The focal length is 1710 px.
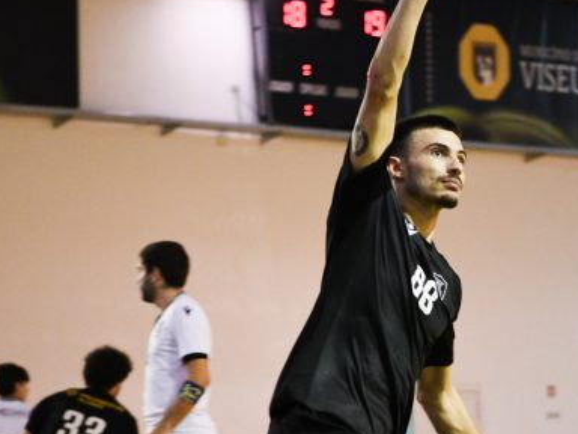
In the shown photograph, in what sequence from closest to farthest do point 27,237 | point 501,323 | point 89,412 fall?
point 89,412
point 27,237
point 501,323

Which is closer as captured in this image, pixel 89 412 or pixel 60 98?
pixel 89 412

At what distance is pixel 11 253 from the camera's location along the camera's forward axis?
59.2ft

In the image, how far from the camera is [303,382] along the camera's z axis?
15.4 feet

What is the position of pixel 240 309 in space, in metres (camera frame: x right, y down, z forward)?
(-0.56, 1.05, 19.42)

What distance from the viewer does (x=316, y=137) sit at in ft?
66.6

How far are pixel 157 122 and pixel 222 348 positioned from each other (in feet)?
8.59

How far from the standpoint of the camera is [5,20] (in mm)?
18349

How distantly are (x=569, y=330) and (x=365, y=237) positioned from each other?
17.5 metres

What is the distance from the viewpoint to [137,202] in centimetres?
1894

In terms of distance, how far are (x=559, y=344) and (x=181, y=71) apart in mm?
6177

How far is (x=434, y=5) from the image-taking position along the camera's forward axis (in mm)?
21040

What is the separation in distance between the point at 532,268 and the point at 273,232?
3.86 meters

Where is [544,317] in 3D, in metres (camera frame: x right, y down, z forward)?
(3.27, 1.28, 21.80)

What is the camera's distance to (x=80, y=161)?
1865 centimetres

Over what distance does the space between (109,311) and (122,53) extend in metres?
2.89

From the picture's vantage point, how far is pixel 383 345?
4.78m

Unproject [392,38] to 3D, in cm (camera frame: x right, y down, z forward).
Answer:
(27, -47, 453)

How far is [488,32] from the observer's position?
857 inches

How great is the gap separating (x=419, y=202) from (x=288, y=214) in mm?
14983

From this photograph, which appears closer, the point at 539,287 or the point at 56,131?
the point at 56,131

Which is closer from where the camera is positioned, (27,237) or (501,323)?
(27,237)

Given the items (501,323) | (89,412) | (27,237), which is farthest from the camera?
(501,323)
